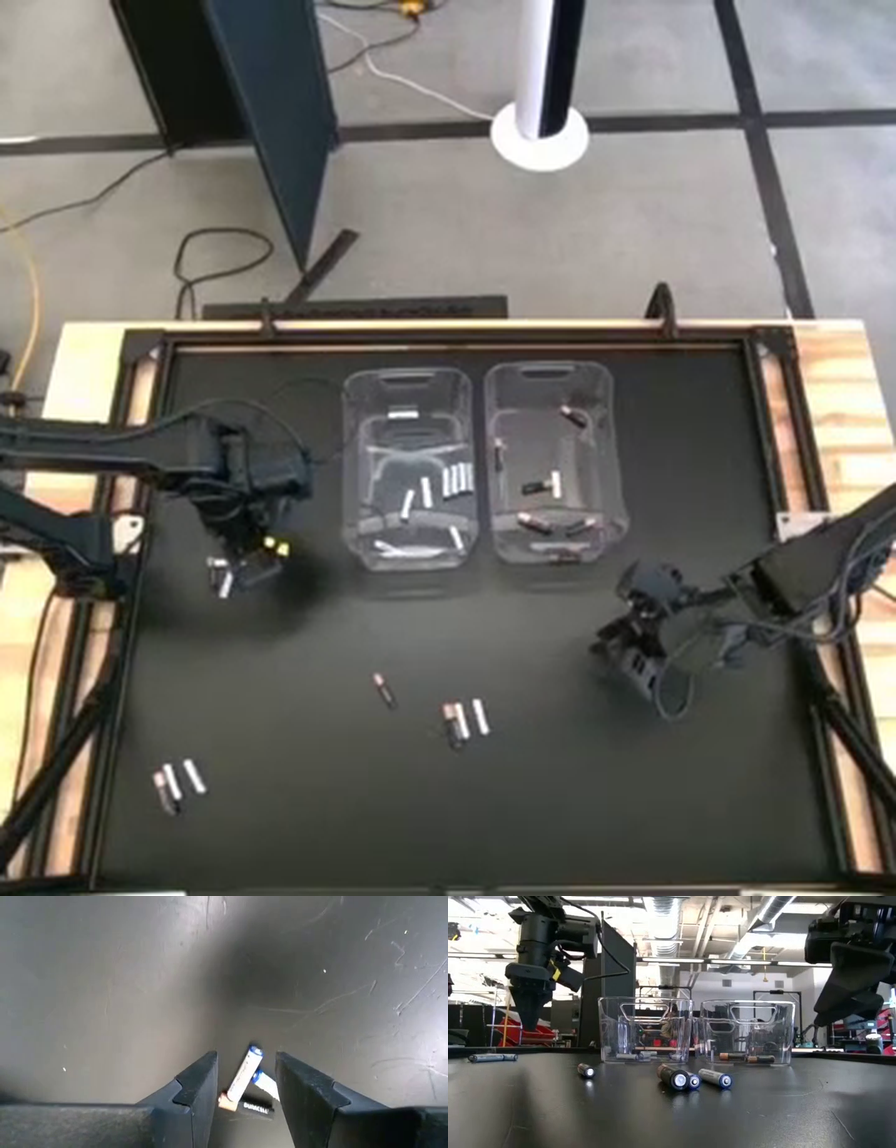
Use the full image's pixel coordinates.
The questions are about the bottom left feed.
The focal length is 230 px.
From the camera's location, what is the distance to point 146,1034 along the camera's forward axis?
0.157 m

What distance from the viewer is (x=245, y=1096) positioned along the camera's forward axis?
0.165 m

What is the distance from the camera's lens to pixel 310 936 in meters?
0.129

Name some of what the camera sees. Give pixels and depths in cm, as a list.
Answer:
- dark copper-tipped battery [250,1105]: 16.5 cm
- silvery-white battery [246,1070]: 15.5 cm

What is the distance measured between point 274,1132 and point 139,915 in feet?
0.585

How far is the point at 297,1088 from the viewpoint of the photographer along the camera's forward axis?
79 mm

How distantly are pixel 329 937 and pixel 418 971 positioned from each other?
0.193ft

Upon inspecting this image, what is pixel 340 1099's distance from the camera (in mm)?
63

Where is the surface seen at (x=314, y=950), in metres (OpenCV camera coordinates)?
(0.052, -0.043, 0.132)

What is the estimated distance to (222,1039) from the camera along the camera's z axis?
0.155 meters

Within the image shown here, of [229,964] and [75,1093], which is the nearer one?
[229,964]

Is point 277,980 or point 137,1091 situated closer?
point 277,980

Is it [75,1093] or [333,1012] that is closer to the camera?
[333,1012]

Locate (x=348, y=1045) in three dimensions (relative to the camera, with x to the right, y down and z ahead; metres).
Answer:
(0.083, 0.014, 0.153)

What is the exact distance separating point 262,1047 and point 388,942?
96 mm

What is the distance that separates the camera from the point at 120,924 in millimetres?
130

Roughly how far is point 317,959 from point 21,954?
0.181m

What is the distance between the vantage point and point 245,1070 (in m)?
0.155
